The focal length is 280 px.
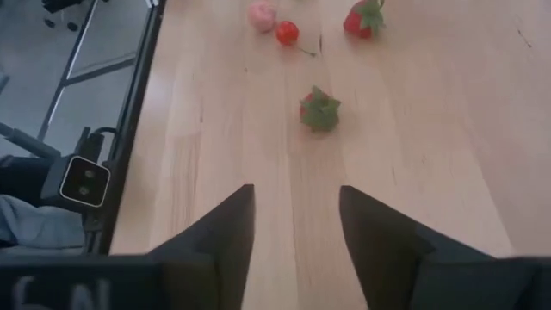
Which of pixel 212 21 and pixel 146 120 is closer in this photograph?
pixel 146 120

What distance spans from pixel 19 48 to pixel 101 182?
3.501m

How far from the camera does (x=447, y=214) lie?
0.635 feet

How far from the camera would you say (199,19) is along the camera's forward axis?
1.285ft

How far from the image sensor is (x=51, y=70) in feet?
7.573

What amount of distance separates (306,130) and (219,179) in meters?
0.095

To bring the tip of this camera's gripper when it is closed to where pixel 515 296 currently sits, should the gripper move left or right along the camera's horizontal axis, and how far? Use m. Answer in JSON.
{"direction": "right", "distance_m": 0.023}

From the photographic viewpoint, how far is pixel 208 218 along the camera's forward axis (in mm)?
74

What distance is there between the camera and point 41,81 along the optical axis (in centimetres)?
228.3

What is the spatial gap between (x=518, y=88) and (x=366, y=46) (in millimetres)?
130

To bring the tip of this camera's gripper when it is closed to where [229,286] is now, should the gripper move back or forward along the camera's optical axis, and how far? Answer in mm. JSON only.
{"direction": "back", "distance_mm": 45}

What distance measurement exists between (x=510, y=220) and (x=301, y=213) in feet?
0.459

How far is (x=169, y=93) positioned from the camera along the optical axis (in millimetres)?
344

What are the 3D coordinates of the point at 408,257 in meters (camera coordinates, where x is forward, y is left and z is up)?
(0.063, -0.030, -0.024)

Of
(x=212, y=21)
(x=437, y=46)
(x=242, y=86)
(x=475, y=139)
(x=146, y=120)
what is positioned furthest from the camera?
(x=212, y=21)

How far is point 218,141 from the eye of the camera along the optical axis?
0.287 meters

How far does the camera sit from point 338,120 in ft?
0.821

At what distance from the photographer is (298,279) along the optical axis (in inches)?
8.17

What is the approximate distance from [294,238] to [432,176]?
114 mm

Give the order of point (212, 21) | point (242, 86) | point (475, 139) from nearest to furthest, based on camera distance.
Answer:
point (475, 139), point (242, 86), point (212, 21)

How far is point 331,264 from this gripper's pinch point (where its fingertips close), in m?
0.118

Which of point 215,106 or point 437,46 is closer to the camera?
point 437,46

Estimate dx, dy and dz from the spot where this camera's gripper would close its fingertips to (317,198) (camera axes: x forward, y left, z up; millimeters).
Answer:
(119, -24, -17)

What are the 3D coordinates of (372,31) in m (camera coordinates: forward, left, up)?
(0.272, -0.095, 0.120)

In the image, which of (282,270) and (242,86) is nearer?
(282,270)

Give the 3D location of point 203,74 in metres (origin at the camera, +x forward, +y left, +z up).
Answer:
(0.338, 0.087, 0.097)
